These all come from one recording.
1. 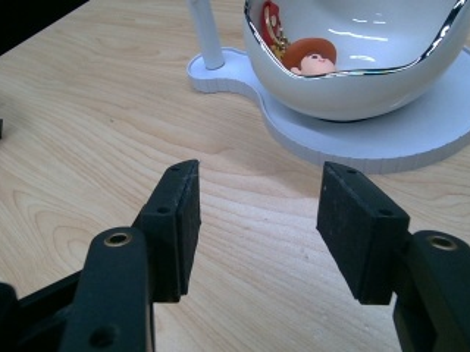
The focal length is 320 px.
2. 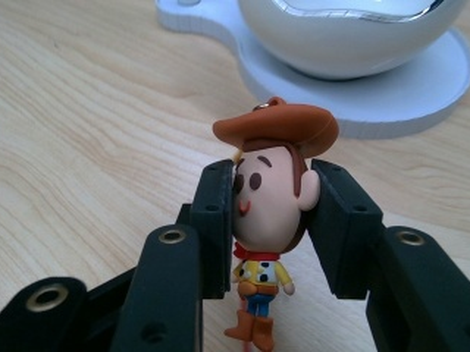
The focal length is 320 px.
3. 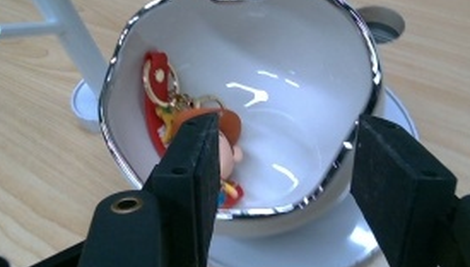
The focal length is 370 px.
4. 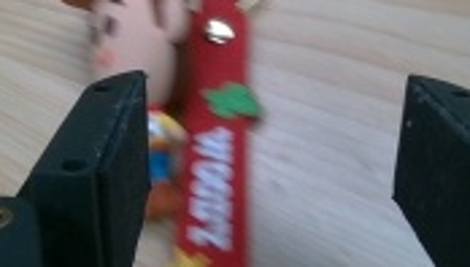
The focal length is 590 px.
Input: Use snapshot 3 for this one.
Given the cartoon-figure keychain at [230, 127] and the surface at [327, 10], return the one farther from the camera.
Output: the cartoon-figure keychain at [230, 127]
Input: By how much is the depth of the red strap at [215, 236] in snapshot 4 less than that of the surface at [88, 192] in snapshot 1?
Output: 5.0 inches
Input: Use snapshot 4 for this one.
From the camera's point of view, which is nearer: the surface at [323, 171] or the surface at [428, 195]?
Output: the surface at [428, 195]
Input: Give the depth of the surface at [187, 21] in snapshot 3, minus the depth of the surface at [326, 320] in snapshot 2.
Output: 2.9 inches
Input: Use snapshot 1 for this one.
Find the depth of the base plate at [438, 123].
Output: approximately 8.2 inches
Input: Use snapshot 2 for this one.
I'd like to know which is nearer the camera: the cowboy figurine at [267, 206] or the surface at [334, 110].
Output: the cowboy figurine at [267, 206]
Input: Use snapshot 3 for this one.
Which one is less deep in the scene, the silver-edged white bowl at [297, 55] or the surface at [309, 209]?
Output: the surface at [309, 209]
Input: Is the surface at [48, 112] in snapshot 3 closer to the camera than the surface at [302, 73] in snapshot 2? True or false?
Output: false
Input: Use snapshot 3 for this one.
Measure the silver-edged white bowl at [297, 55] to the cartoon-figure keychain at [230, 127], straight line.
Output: approximately 2.3 inches
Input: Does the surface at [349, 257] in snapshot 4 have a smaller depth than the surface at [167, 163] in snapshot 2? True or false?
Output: true
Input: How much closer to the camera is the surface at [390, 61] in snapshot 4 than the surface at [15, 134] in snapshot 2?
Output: 2.0 inches
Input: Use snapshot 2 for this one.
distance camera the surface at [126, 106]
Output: approximately 8.7 inches
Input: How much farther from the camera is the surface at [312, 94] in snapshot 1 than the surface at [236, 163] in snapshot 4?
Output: 1.7 inches
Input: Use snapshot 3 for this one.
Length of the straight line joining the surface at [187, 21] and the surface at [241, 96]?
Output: approximately 2.2 inches
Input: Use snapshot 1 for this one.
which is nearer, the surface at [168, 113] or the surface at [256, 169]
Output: the surface at [256, 169]
